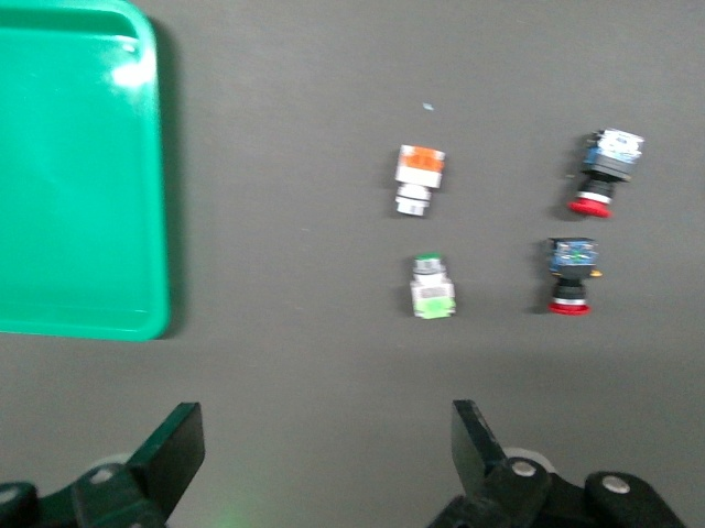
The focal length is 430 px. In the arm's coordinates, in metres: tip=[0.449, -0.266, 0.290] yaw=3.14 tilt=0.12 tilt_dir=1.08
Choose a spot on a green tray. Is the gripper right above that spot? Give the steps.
Green tray: at (82, 187)
Where the gripper would land: (362, 272)
Error right in the picture ≈ -0.293 m
Error up in the picture ≈ 0.095 m
Picture right, in the arm's axes = (cos(yaw), sin(yaw)) = (cos(3.14), sin(3.14)) = (-1.000, 0.002)
Picture up, in the arm's axes = (-sin(yaw), cos(yaw)) = (-0.002, -1.000)
Move = error right · picture right + error up · picture up = -0.293 · (-1.000, 0.002) + 0.095 · (-0.002, -1.000) = (0.293, -0.096) m
Goal = tip + move = (0.449, -0.266) + (0.293, -0.096) = (0.742, -0.362) m
Length of the move = √(0.293² + (-0.096)²) = 0.308 m
Lined up (within 0.02 m)? 0.308 ≥ 0.02, so no
